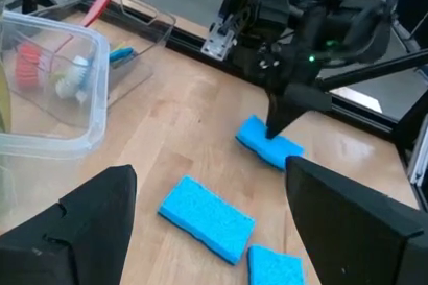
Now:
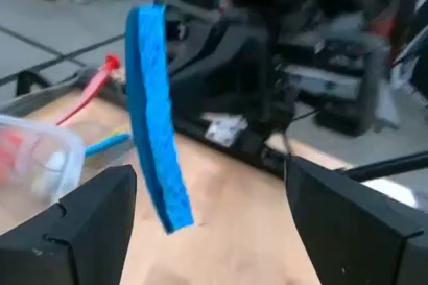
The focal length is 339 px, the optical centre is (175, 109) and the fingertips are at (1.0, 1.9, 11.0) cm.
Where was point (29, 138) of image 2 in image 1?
[59, 39]
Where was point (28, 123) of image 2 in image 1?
[60, 24]
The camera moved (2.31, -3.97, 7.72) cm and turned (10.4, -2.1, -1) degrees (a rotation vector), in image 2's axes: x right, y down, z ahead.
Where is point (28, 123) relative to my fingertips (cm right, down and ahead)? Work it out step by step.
Match in image 1: (60, 24)
Lens distortion: small
Without the rotation = (60, 24) rotated by (-10.4, 2.1, 1) degrees = (78, 86)
Shift in x = 78 - 28 = 50 px
Pixels from centre = 78 - 175 = -97 px
Depth = (focal length · move right - pixels from centre · move ahead) / shift = (339 · 2.31 - (-97) · 7.72) / 50 = (783.09 - (-748.84)) / 50 = 1531.93 / 50 = 30.6 cm
Right of the camera = (x - centre x) · depth / focal length = (28 - 175) · 30.6 / 339 = -13.3 cm
Down from the camera = (y - centre y) · depth / focal length = (123 - 109) · 30.6 / 339 = 1.3 cm
Offset = (right, down, depth) - fingertips = (-13.3, 1.3, 30.6) - (1.0, 1.9, 11.0) = (-14.3, -0.6, 19.6) cm
Between the fingers? no
